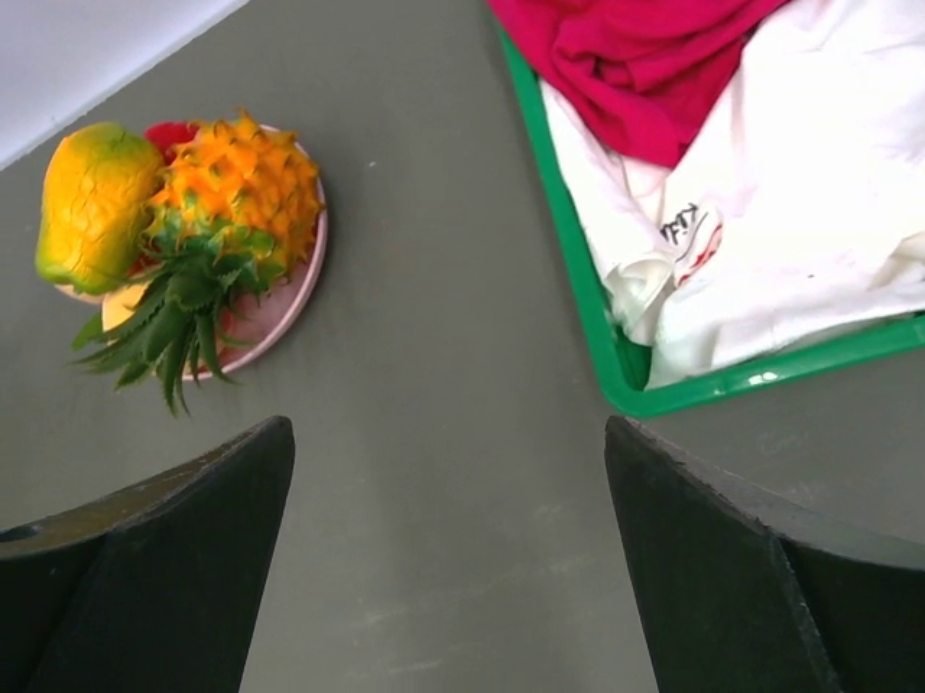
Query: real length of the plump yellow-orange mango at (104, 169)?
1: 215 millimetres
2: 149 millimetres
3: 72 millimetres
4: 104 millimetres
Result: 4
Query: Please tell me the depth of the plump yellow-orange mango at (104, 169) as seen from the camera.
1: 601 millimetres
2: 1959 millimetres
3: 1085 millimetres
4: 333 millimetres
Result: 4
